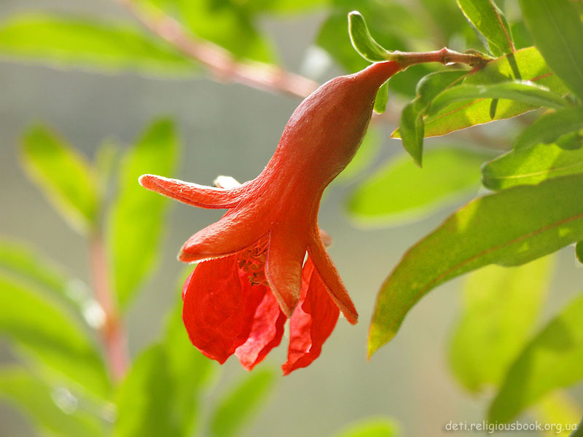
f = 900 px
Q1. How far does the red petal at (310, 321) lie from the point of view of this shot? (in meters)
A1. 0.134 meters.

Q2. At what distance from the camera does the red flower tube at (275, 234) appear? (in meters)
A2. 0.128 meters.

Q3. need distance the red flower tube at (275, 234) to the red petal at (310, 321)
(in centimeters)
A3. 1.5 centimeters.

